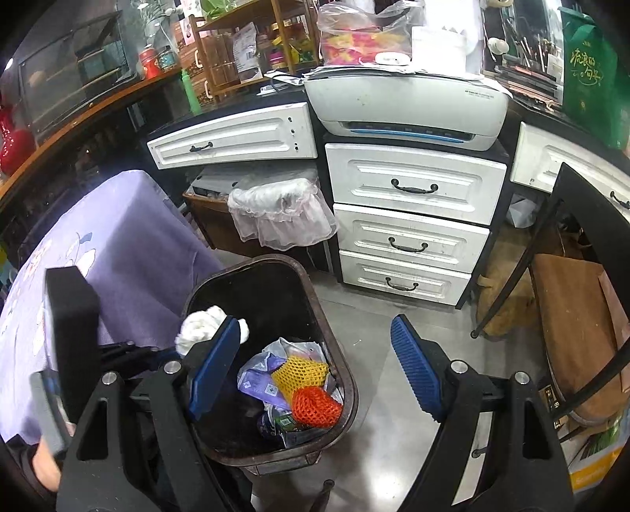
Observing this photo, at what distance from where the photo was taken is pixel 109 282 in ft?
0.680

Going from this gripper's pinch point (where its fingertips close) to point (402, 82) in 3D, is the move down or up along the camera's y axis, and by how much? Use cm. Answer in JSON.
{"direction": "up", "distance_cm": 33.4}

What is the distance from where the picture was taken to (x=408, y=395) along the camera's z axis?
2.070 feet

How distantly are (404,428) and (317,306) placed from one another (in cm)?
58.9

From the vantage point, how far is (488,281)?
2.086 ft

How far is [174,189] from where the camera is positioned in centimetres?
112.3

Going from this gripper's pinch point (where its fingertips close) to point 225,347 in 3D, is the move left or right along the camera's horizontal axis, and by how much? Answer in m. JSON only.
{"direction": "left", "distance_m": 0.040}

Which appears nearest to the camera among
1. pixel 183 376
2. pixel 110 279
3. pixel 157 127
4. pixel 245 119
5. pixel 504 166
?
pixel 183 376

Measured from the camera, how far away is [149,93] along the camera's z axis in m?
0.871

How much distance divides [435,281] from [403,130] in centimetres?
47.3

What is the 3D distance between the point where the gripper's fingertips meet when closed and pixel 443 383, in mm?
76

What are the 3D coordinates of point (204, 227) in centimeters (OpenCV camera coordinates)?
(-55.3, -13.8, 111.7)

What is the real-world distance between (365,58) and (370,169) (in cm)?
26.6

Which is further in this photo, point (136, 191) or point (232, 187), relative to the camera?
point (232, 187)

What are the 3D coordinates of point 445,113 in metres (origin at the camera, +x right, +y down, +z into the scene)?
(0.234, -0.254, 0.334)

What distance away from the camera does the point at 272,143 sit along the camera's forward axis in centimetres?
58.1

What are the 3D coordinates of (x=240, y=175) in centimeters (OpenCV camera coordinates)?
(-29.5, -31.3, 88.9)

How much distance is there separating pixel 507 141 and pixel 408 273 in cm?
48.8

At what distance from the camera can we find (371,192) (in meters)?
0.582

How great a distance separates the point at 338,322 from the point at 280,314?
17.62 inches

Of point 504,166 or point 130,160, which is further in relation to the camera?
point 130,160

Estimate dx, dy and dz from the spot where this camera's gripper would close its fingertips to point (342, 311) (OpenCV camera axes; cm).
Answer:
(10.2, 17.9, 76.6)

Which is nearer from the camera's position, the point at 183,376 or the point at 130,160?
the point at 183,376

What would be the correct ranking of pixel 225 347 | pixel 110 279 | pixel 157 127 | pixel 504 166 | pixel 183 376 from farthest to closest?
pixel 157 127, pixel 504 166, pixel 110 279, pixel 225 347, pixel 183 376

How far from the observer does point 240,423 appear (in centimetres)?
33.8

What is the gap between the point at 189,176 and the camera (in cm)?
101.1

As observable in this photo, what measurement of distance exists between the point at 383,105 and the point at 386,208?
0.917ft
